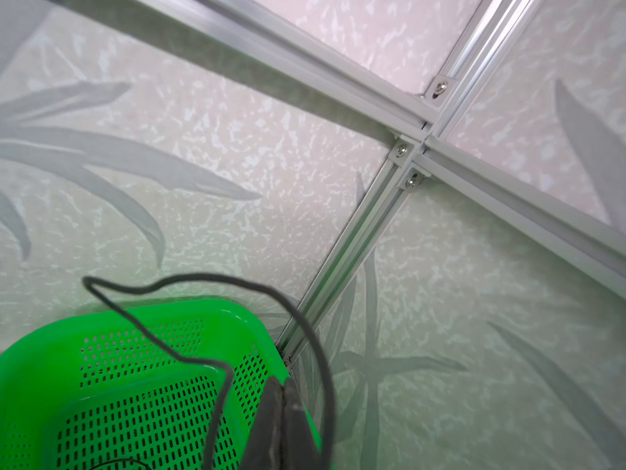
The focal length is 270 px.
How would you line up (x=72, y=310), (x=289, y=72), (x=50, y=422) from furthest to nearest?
(x=72, y=310) > (x=50, y=422) > (x=289, y=72)

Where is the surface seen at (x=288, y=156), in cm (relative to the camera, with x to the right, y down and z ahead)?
(-2.9, -8.0, 29.4)

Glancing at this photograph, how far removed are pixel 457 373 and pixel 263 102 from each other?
0.310 metres

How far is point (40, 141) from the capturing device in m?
0.192

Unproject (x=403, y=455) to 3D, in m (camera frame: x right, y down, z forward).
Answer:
(0.098, 0.230, 0.315)

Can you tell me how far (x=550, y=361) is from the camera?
0.236 metres

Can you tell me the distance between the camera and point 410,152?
31.8cm

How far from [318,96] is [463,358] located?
27.8 cm

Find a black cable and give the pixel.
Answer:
(194, 279)

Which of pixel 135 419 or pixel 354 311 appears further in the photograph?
pixel 354 311

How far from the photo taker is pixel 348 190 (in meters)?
0.355

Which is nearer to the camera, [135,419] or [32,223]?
[32,223]

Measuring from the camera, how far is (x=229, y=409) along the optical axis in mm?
336

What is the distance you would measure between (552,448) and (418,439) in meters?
0.116

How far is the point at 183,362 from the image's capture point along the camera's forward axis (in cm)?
34.1

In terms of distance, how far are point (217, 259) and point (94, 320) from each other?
143 mm

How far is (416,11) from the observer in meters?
0.262

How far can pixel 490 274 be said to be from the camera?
0.274 m
